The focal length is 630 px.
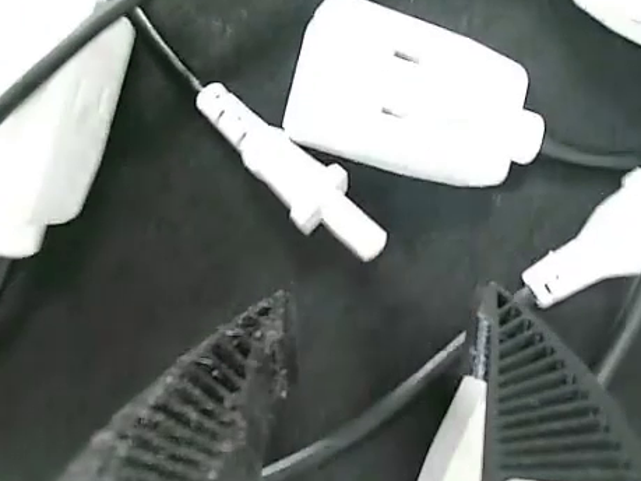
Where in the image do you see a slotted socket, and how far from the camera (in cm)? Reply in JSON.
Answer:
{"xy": [407, 92], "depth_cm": 13.3}

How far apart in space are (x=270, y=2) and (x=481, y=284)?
3.39 inches

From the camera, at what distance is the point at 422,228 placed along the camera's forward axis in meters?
0.156

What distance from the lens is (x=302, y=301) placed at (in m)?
0.156

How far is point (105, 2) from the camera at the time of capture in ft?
0.418

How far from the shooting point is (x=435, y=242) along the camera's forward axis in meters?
0.156

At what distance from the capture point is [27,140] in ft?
0.419

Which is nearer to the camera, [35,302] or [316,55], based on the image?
[316,55]

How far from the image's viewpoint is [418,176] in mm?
145

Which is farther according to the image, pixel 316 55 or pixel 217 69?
pixel 217 69

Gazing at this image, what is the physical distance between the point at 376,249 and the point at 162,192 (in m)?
0.054

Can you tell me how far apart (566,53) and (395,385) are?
0.092m

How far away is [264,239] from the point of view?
156 millimetres

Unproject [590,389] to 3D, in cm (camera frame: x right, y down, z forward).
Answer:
(4.1, 2.2, 9.5)

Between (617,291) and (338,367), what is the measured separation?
7.3 centimetres

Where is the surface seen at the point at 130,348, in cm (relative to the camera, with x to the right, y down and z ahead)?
(-4.6, 2.6, 15.7)

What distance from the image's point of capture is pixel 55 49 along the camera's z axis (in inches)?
4.85
